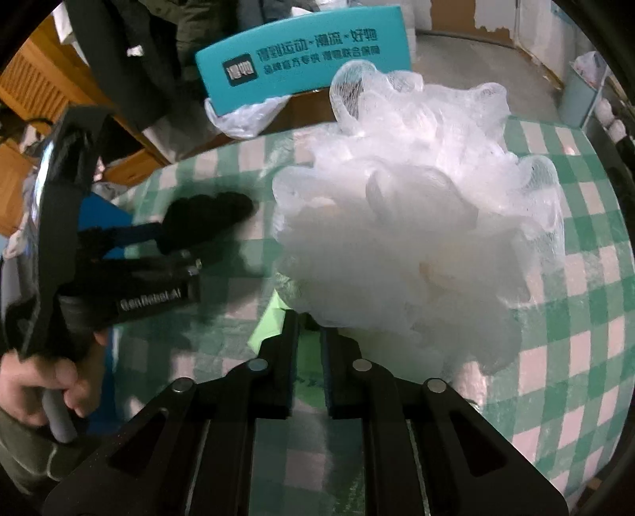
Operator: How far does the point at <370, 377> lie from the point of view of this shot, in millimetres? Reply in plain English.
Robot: In camera coordinates, the point at <370, 377> has a depth of 70 mm.
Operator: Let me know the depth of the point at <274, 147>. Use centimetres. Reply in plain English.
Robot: The point at <274, 147> has a depth from the camera of 21.7 cm.
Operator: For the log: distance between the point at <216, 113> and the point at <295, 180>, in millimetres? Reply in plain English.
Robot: Measured point to point, the point at <216, 113> and the point at <295, 180> are 372 mm apart.
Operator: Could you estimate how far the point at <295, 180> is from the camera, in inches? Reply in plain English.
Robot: Measured from the camera, the point at <295, 180> is 4.5 in away.
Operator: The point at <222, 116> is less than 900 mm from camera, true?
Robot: Yes
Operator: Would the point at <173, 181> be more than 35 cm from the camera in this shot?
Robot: No
